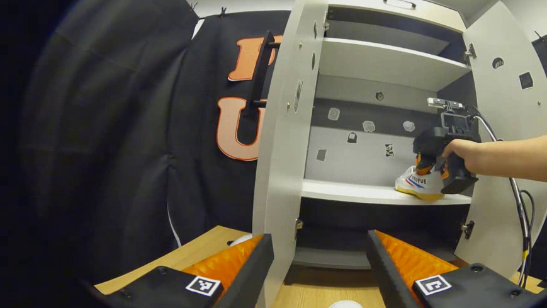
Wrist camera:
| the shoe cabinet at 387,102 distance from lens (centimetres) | 53 |
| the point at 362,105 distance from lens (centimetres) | 55 |
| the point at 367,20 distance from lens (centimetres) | 43 |
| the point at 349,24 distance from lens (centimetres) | 48 |
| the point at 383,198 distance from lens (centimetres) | 36 |
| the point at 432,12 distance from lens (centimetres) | 32 |
